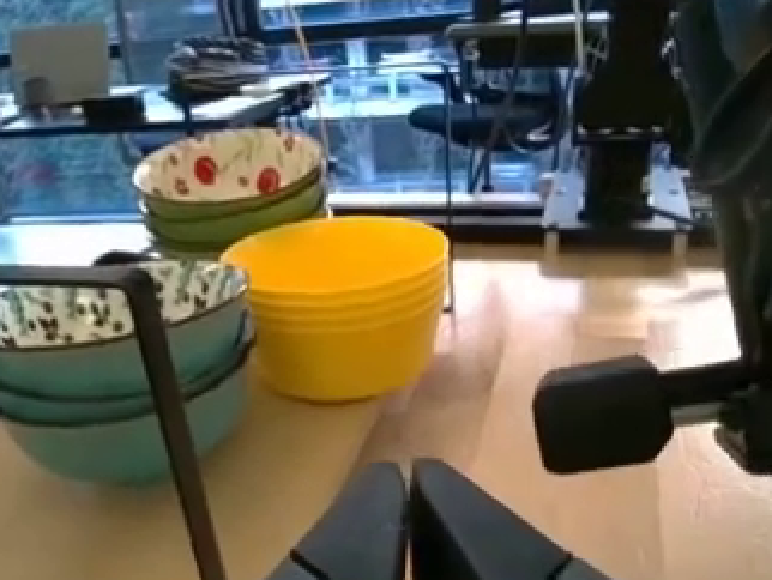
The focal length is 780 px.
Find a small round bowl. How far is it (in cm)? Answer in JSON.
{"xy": [209, 176], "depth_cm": 52.3}
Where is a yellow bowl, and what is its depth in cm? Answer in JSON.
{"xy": [346, 365], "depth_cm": 37.5}
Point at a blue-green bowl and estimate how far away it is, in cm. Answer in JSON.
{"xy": [113, 454], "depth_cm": 29.9}
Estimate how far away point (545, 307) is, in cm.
59.5
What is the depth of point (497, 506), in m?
0.09
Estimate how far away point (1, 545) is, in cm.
31.4
